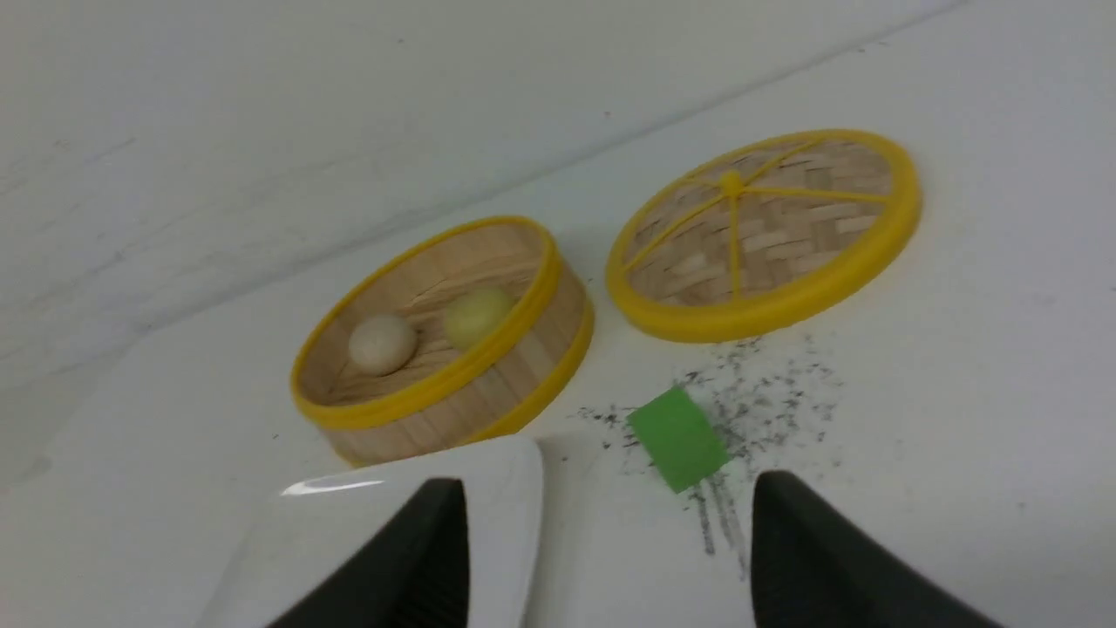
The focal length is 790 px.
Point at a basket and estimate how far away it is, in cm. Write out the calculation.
Pixel: (459, 398)
Endpoints: (322, 431), (571, 271)
Apparent span = √((571 - 322)² + (431 - 271)²) = 296 px
Physical span ≈ 20.0 cm
Distance = focal length × physical span / apparent span = 790 × 20.0 / 296 = 53.4 cm
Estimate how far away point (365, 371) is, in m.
0.603
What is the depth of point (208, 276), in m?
1.027
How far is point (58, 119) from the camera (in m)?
0.904
